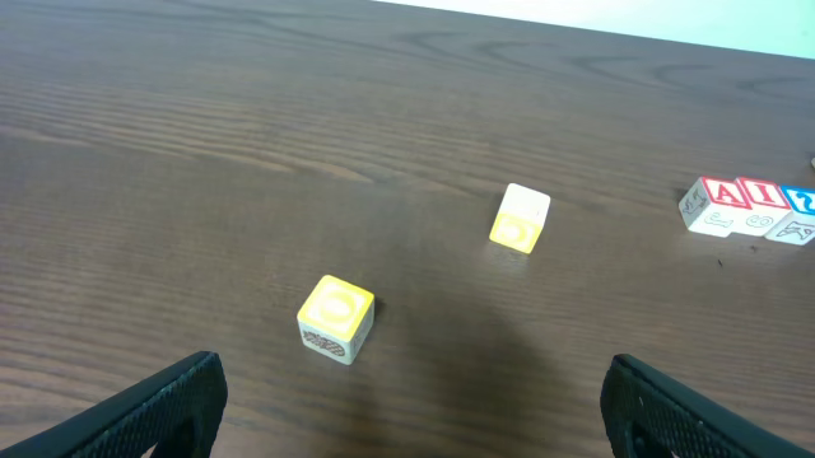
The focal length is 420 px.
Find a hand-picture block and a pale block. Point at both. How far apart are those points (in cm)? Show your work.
Hand-picture block: at (715, 205), depth ≈ 29.2 cm
Pale block: at (762, 191), depth ≈ 30.3 cm
Gap in the image plane ≈ 4.5 cm
Depth gap = 30.3 - 29.2 = 1.1 cm
Distance = √(gap in the image plane² + depth gap²) = √(4.5² + 1.1²) = 4.6 cm
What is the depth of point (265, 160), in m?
0.32
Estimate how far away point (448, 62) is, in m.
0.45
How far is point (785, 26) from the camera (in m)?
0.54
